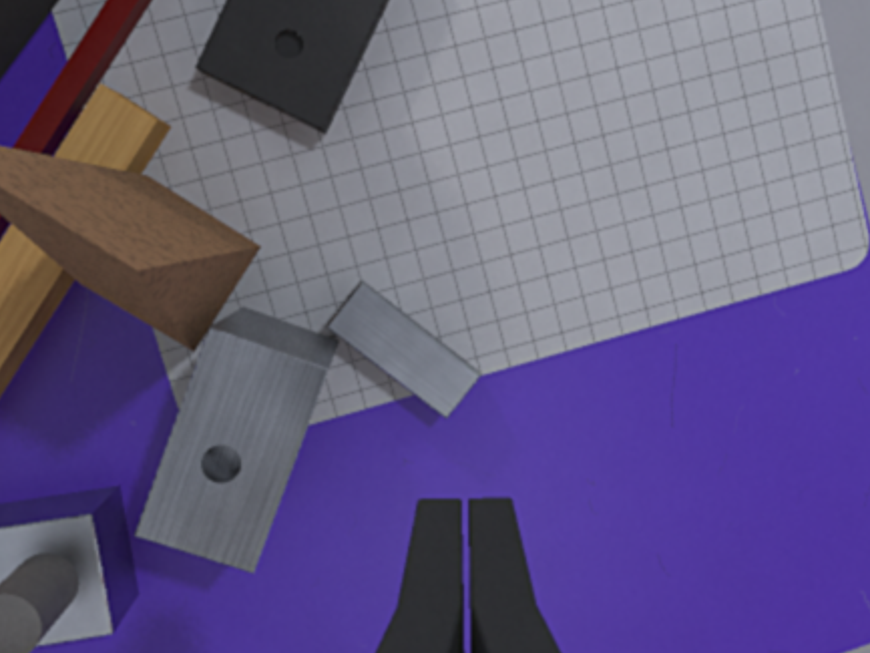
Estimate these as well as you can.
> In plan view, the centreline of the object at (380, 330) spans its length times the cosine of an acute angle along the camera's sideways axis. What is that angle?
around 38 degrees
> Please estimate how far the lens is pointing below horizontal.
around 82 degrees
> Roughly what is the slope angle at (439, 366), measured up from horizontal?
around 0 degrees
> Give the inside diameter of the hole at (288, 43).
around 1 cm
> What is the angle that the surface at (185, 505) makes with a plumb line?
around 90 degrees
